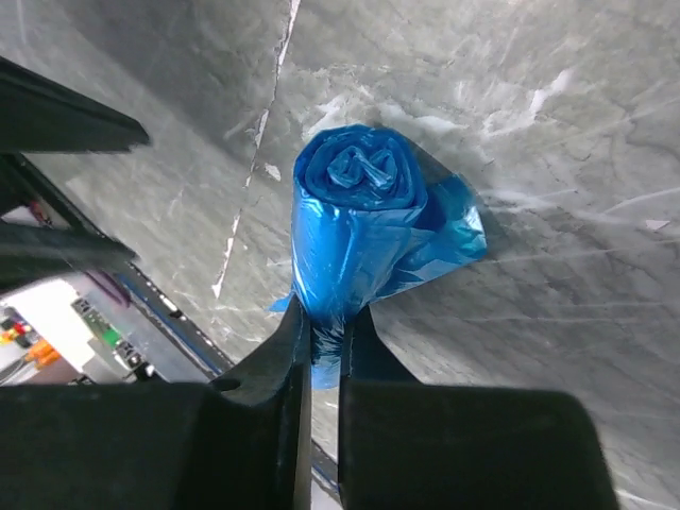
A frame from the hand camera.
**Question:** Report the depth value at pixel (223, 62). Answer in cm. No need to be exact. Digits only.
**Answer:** 12

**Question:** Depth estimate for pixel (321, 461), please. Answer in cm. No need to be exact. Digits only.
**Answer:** 38

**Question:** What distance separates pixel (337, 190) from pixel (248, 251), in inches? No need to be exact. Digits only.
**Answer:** 5

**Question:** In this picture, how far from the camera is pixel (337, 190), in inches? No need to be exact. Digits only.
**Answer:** 3

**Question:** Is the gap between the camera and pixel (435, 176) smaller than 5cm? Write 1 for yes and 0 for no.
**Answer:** 0

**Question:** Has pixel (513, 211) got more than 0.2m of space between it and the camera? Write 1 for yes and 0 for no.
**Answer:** 0

